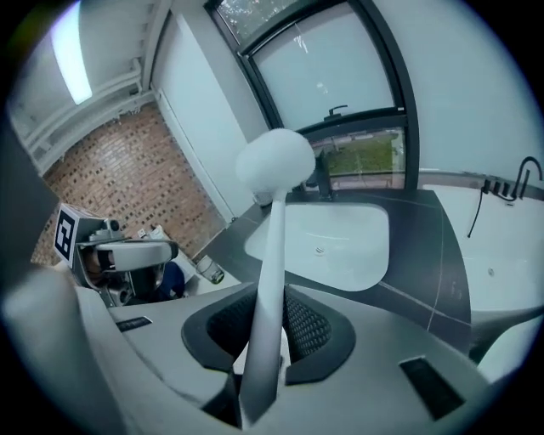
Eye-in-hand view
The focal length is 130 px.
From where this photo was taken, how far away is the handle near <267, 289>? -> around 97 mm
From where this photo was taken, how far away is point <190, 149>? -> around 1883 mm
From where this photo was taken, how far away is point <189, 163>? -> around 2307 mm
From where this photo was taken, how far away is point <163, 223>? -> around 2067 mm
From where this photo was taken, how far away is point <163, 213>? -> around 2058 mm
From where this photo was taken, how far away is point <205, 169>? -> around 1983 mm
